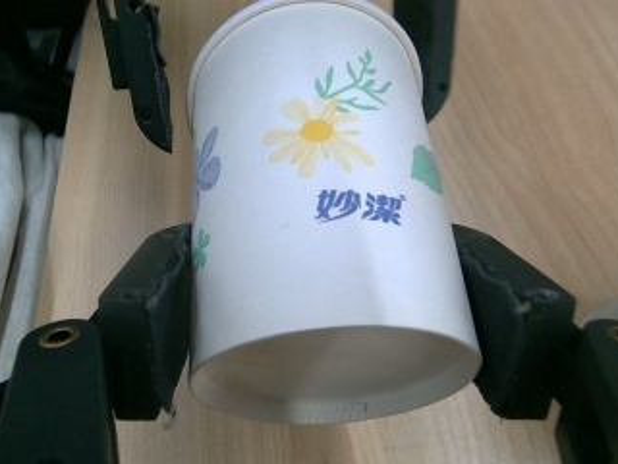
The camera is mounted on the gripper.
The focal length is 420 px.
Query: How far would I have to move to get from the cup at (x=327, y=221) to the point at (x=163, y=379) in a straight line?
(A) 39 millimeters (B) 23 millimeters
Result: A
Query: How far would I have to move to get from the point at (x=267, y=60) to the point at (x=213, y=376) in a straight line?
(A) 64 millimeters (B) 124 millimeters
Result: A
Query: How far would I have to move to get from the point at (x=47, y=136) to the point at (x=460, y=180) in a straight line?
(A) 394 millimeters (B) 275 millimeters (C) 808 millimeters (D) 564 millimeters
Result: B
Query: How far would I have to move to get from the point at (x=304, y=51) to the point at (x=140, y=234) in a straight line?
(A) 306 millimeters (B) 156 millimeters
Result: B
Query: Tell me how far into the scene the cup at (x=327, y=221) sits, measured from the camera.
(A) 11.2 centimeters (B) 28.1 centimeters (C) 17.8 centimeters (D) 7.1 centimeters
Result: D
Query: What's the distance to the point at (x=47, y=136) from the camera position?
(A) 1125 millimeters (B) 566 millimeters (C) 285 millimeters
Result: C
